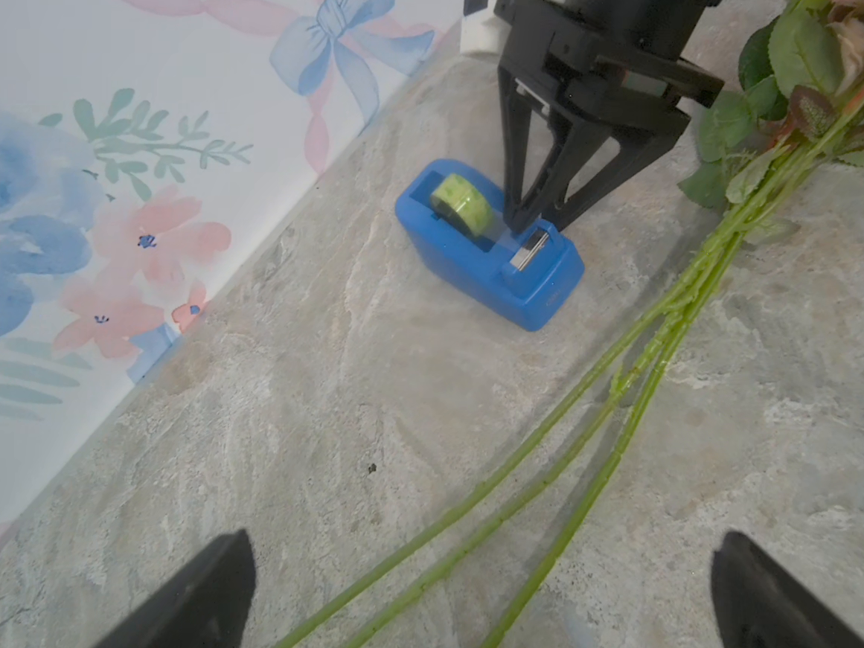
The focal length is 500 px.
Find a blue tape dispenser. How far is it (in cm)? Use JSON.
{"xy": [519, 271], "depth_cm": 26.5}
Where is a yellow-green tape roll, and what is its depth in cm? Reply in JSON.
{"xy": [459, 203], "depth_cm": 28.9}
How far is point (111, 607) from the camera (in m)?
0.302
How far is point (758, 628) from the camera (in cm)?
7.9
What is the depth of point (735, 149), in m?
0.283
